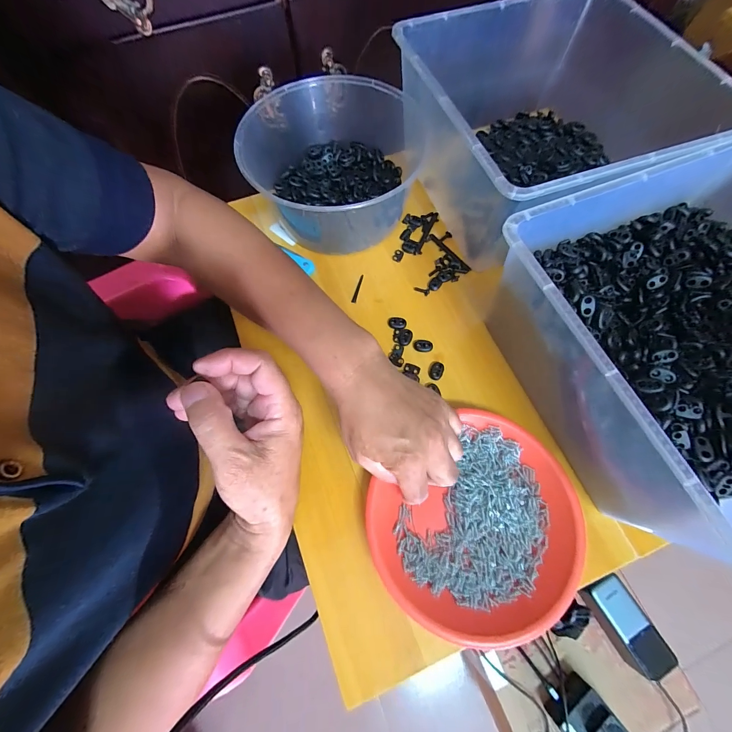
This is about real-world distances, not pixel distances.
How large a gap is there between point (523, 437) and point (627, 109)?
571mm

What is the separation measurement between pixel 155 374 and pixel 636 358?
0.489 m

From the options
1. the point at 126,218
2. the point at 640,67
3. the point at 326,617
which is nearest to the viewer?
the point at 126,218

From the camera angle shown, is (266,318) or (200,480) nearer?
(266,318)

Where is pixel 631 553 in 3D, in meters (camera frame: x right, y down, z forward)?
(0.253, 0.179, 0.301)

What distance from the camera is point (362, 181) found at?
457mm

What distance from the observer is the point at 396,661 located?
273mm

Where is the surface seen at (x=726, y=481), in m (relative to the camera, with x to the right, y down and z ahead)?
(0.296, 0.095, 0.260)

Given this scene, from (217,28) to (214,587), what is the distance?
24.33 inches

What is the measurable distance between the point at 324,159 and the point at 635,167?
0.370 metres

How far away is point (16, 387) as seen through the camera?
18.1cm

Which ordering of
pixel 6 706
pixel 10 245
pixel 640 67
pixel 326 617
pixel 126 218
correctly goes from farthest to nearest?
pixel 640 67 → pixel 326 617 → pixel 126 218 → pixel 10 245 → pixel 6 706

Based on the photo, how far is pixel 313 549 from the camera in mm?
315

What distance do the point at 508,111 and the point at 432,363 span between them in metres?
0.466

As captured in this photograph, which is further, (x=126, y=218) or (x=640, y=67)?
(x=640, y=67)

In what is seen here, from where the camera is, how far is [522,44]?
1.438 feet

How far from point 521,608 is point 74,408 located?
1.263ft

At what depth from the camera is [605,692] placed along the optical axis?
47.8 centimetres

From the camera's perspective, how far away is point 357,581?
0.997 ft

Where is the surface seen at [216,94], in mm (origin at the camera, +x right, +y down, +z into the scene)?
(-224, -406, 473)

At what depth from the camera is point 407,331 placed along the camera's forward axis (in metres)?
0.385

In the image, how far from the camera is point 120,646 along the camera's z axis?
0.239 metres

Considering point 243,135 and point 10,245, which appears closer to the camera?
point 10,245
